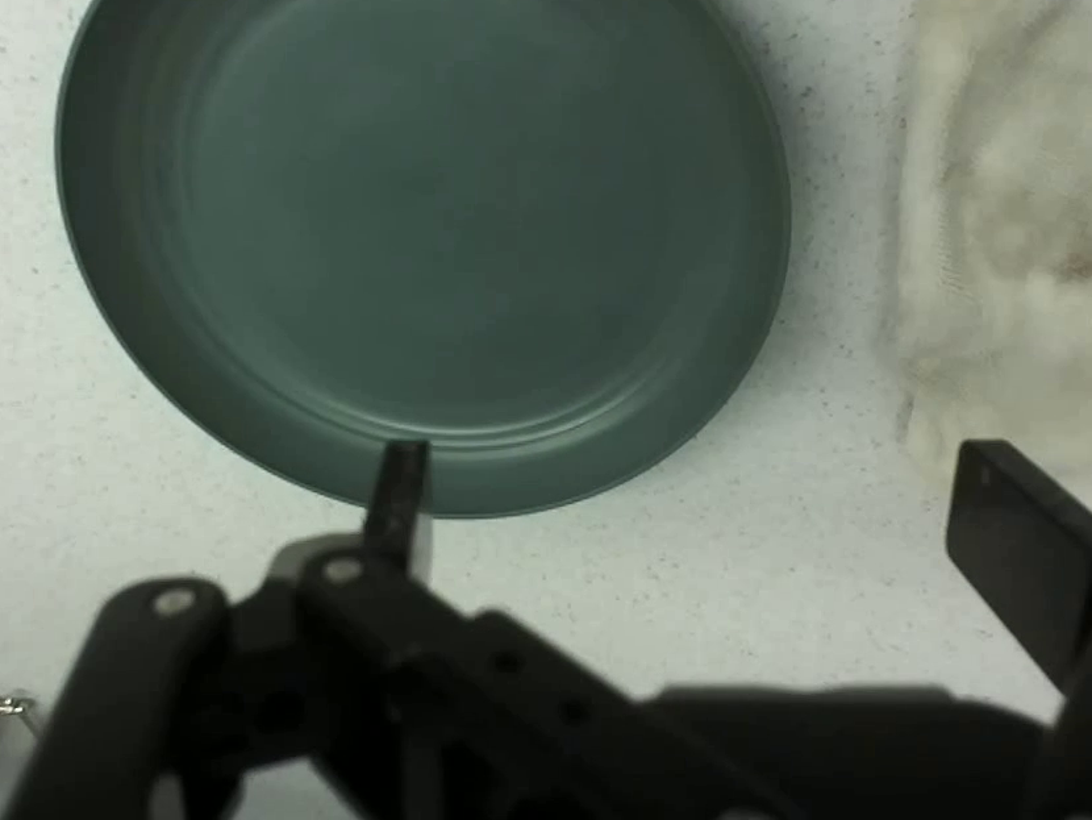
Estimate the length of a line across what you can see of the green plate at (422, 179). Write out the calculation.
Actual size ≈ 26.3 cm
Edge pixels: (62, 194), (786, 194)
Apparent size = 786 - 62 = 724 px
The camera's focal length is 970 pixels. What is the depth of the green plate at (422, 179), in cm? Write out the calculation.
Depth = focal length * actual size / apparent size = 970 * 26.3 / 724 = 35.2 cm
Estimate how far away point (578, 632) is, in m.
0.489
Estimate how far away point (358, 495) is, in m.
0.416
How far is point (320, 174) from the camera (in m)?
0.356
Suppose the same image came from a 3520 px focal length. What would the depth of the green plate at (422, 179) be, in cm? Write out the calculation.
Depth = focal length * actual size / apparent size = 3520 * 26.3 / 724 = 127.9 cm
